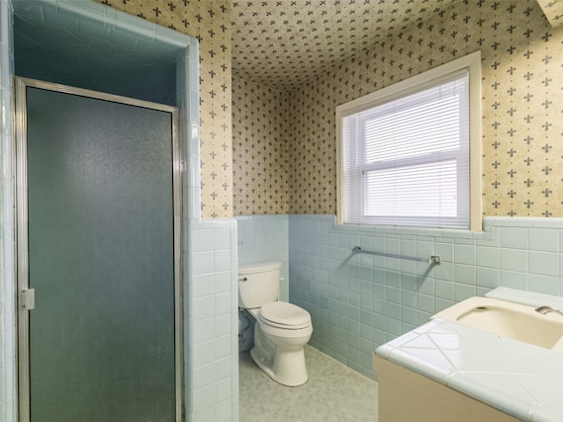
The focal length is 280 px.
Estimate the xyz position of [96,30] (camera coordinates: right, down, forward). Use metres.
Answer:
(-0.85, -0.83, 1.29)

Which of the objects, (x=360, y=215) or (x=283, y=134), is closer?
(x=360, y=215)

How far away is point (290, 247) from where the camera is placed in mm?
2827

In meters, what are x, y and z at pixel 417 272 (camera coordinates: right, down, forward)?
(0.89, 0.40, 1.82)

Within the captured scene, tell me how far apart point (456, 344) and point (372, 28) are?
1908mm

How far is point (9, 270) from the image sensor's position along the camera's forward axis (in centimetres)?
109

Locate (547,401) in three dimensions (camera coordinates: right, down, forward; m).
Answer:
(0.55, 0.39, 0.57)

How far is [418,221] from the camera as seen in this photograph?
6.12ft

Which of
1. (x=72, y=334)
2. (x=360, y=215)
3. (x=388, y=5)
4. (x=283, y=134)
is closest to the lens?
(x=72, y=334)

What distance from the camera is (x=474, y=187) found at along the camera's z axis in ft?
5.11

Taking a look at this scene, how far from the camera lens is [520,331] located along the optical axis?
1132 millimetres

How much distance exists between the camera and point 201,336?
149 centimetres

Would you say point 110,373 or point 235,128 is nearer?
point 110,373

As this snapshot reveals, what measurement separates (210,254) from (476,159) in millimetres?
1570

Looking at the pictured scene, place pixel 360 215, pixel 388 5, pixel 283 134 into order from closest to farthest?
pixel 388 5 → pixel 360 215 → pixel 283 134

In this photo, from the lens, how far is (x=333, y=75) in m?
2.37

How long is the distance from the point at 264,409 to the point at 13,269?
5.14ft

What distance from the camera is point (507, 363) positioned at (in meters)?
0.72

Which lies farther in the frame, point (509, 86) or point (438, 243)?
point (438, 243)

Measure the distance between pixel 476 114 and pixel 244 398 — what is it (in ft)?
7.48

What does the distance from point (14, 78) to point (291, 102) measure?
6.92 ft

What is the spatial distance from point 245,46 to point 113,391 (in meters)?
2.31

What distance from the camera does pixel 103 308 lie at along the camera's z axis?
1.38 m
